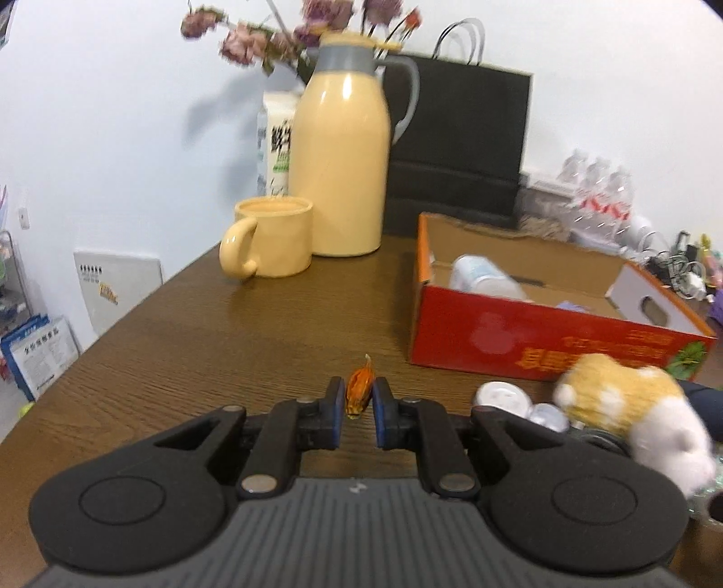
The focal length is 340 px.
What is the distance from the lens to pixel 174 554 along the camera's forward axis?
0.035m

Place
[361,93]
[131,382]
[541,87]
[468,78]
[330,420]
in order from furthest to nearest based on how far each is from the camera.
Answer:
[541,87], [468,78], [361,93], [131,382], [330,420]

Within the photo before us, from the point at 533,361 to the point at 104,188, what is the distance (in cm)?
105.3

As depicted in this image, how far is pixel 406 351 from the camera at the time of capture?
0.917ft

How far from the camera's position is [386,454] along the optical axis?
0.185 metres

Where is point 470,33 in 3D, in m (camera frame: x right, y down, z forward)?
(0.220, -0.532, 0.484)

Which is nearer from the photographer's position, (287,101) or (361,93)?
(361,93)

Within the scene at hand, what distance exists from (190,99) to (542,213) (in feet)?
2.546

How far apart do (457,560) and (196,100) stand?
843 millimetres

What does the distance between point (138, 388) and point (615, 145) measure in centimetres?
89.8

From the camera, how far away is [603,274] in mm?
406

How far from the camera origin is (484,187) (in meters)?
0.524

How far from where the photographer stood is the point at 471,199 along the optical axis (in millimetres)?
536

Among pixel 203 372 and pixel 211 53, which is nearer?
pixel 203 372

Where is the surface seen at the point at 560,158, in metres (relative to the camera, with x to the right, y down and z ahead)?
(0.422, -0.301, 0.573)

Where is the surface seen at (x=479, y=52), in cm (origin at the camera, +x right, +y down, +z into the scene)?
(23.7, -49.3, 50.2)

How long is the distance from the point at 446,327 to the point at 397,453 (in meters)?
0.097

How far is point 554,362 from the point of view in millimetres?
235

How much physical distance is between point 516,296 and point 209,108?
72.2 centimetres

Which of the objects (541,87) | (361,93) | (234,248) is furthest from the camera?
(541,87)

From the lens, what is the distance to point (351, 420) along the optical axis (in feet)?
0.680

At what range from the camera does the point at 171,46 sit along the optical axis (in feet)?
1.756

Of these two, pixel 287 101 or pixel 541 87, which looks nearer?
pixel 287 101
